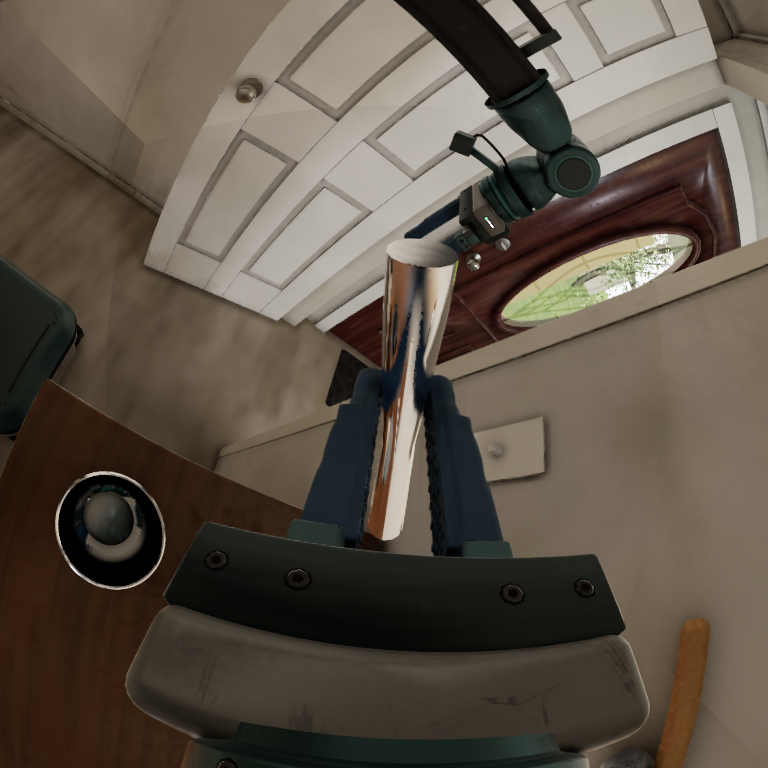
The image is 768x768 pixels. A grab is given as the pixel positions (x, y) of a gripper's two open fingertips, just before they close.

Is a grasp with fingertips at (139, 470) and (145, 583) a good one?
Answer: Yes

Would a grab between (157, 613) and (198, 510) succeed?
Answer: No

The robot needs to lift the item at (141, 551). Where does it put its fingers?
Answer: [[71, 571], [119, 463]]

